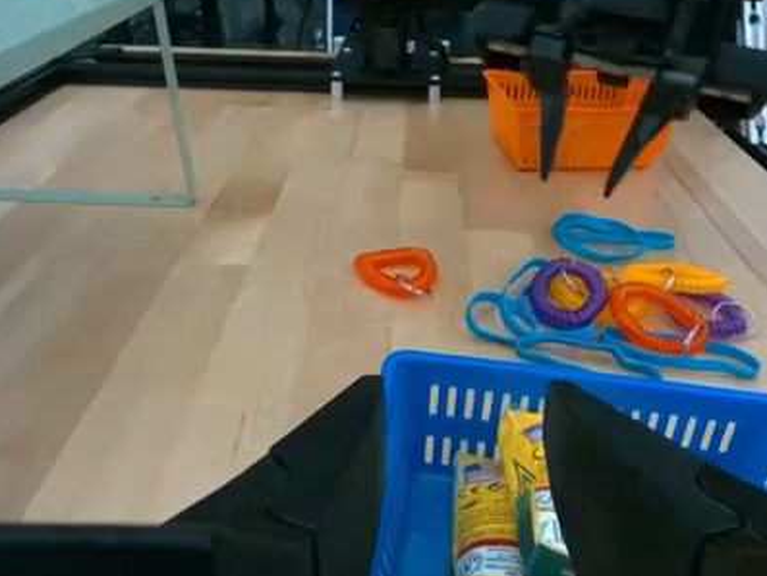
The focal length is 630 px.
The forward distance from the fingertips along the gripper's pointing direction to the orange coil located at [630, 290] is 0.246 meters.
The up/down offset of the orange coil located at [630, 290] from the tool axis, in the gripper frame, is 0.065 meters down.
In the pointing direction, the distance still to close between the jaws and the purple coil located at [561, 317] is 0.227 meters.
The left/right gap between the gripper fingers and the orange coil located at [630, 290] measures 0.122 meters right.
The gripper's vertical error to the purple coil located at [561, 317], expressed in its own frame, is 0.075 meters down.
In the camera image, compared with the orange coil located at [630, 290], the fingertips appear lower.
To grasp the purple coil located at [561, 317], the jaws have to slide right.
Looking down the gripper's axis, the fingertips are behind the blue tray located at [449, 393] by 0.124 meters.
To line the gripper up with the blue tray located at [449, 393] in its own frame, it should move 0.008 meters right and 0.065 meters down.
